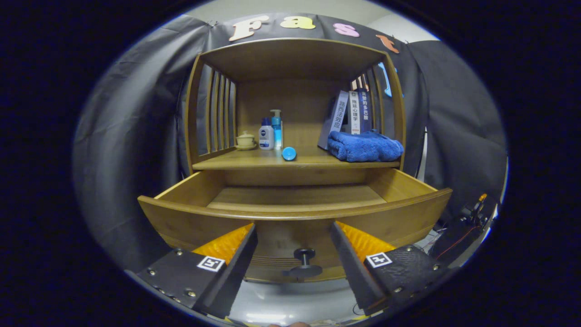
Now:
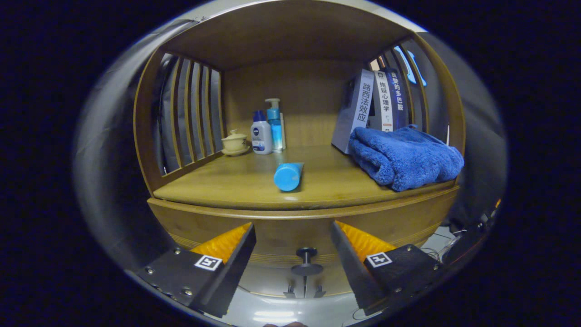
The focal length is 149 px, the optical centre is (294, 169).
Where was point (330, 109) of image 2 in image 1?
[317, 119]
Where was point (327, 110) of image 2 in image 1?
[315, 119]
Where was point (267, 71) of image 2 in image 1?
[273, 87]
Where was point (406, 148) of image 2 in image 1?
[354, 139]
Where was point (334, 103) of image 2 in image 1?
[320, 115]
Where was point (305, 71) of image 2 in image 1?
[301, 90]
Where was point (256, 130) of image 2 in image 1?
[263, 131]
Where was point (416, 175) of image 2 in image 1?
[359, 152]
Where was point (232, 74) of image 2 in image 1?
[245, 87]
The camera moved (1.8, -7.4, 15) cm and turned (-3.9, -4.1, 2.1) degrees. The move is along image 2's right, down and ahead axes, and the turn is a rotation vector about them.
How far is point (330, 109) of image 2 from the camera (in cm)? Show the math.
In image 1: (317, 119)
Lens distortion: too large to triangulate
Depth ~ 43.1 cm
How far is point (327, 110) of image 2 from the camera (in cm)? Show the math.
In image 1: (315, 119)
Lens distortion: too large to triangulate
Depth ~ 43.3 cm
